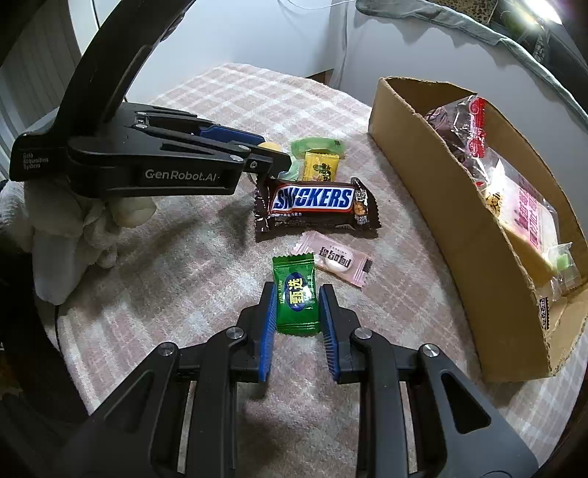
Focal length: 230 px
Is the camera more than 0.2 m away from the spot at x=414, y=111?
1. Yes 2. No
2
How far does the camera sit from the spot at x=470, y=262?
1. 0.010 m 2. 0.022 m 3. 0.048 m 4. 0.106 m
4
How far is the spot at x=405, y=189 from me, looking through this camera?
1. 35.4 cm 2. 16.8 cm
2
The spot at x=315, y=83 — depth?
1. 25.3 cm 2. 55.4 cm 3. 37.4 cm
1
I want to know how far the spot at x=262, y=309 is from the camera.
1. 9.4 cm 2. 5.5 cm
1
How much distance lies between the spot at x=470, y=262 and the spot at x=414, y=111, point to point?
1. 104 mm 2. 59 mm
1
